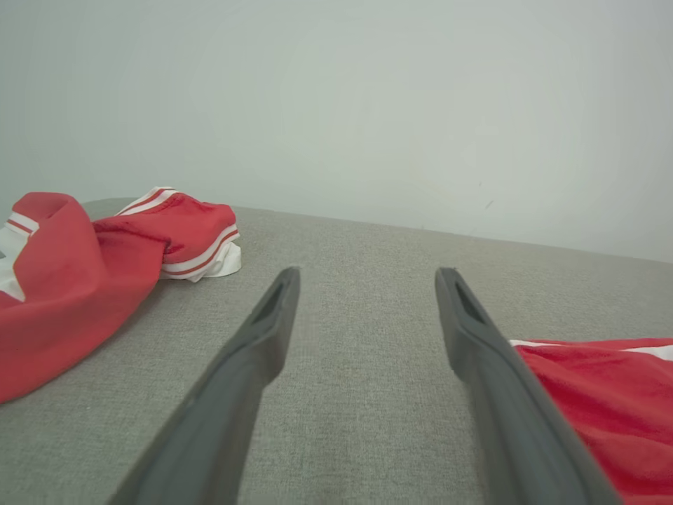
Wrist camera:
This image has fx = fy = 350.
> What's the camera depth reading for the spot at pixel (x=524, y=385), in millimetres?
62 millimetres
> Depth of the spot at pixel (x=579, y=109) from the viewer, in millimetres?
536 millimetres
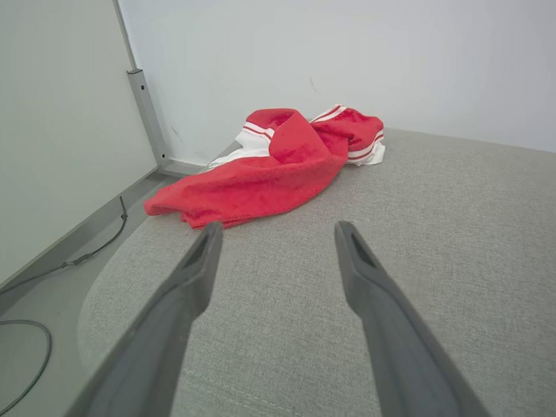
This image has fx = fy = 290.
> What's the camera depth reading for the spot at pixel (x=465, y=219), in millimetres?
281 millimetres
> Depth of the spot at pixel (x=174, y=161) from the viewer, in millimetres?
914 millimetres
